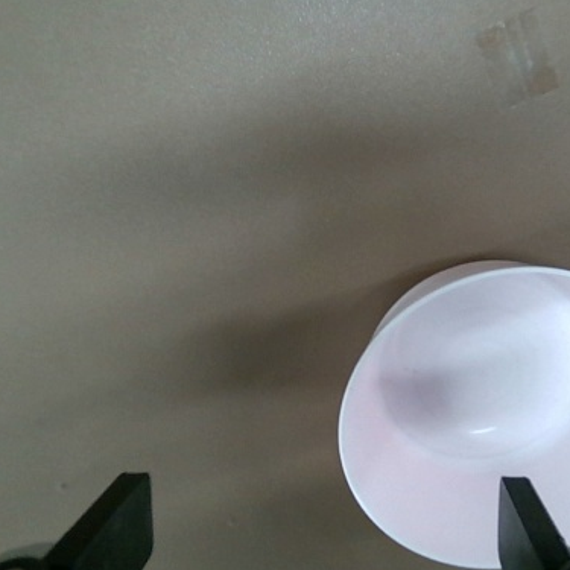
(1) Which is closer to the gripper's fingertips, the plain white round plastic bowl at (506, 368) or the small pale scrap?
Solution: the plain white round plastic bowl
